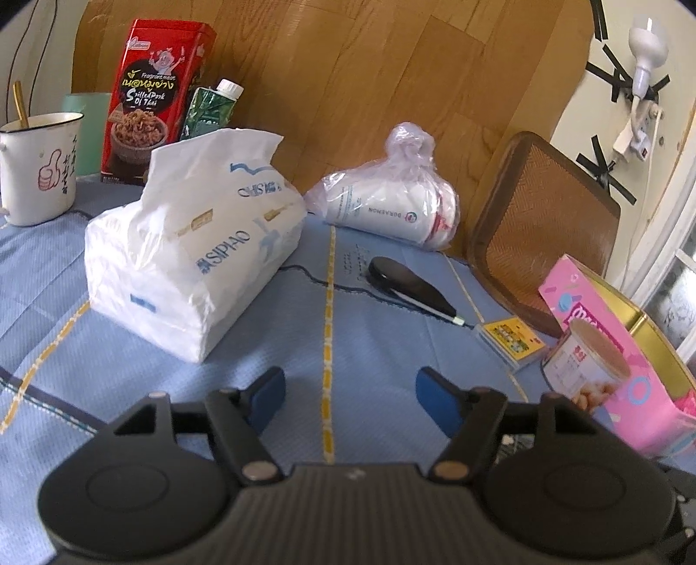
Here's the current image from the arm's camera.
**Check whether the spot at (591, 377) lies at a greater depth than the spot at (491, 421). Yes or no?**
Yes.

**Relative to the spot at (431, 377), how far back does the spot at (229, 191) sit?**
0.053 m.

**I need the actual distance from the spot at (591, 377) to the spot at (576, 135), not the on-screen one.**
0.444 m.

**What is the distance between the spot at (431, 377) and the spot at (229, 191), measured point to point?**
0.157 m.

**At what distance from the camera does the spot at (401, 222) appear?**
0.373 m.

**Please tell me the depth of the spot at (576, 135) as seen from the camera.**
0.415 m.

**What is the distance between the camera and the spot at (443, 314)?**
0.275 m.

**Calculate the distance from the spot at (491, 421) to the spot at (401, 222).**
0.322 m.

